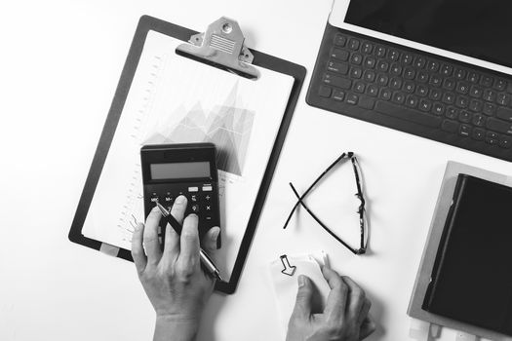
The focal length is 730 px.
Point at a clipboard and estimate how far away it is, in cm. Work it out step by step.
Location: (119, 107)
Opposite edges: (109, 253), (242, 37)
Span in the image = √((242 - 109)² + (253 - 37)²) = 254 px
Physical span ≈ 34.6 cm
Distance = focal length × physical span / span in the image = 730 × 34.6 / 254 = 99.4 cm
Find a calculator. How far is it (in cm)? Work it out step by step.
Location: (182, 180)
Opposite edges: (150, 145), (219, 246)
Span in the image = √((219 - 150)² + (246 - 145)²) = 122 px
Physical span ≈ 16.4 cm
Distance = focal length × physical span / span in the image = 730 × 16.4 / 122 = 98.1 cm
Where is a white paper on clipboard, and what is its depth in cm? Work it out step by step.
Location: (181, 120)
Opposite edges: (92, 237), (259, 69)
Span in the image = √((259 - 92)² + (237 - 69)²) = 237 px
Physical span ≈ 32.2 cm
Distance = focal length × physical span / span in the image = 730 × 32.2 / 237 = 99.2 cm
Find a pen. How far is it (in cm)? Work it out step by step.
Location: (201, 251)
Opposite edges: (156, 203), (222, 281)
Span in the image = √((222 - 156)² + (281 - 203)²) = 102 px
Physical span ≈ 13.5 cm
Distance = focal length × physical span / span in the image = 730 × 13.5 / 102 = 96.6 cm
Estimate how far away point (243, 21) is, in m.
1.000
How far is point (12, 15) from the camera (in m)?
0.994
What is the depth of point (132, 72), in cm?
99.0
